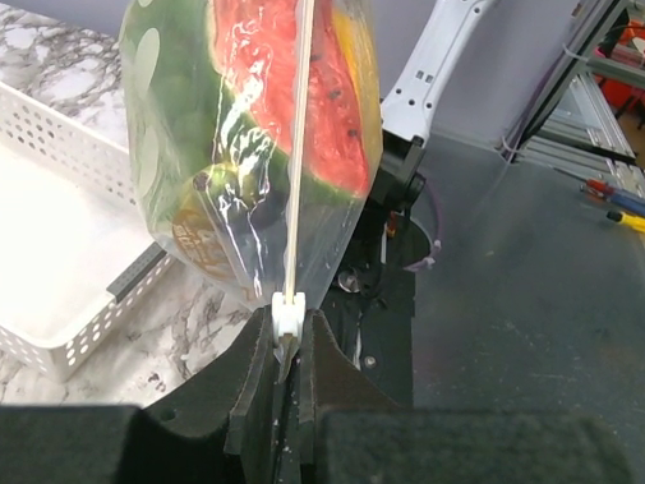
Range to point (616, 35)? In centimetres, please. 124.8 cm
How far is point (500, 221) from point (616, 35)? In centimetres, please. 85.1 cm
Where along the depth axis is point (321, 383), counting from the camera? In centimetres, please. 8.7 cm
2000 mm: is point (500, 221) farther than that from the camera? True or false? false
